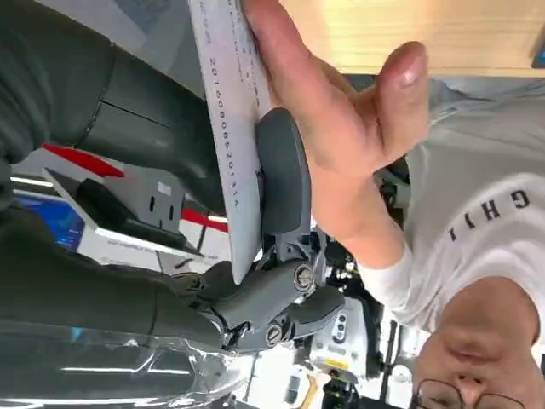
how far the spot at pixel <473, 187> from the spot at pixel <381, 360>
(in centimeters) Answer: 122.2cm
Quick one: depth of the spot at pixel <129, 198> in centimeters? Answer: 100.8cm
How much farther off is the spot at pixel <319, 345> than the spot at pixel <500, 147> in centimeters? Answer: 101.2cm
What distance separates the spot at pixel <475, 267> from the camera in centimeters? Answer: 59.0cm
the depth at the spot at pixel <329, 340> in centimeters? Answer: 165.8cm
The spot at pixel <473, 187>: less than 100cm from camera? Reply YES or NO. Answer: YES
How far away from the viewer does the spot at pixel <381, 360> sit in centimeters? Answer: 162.2cm
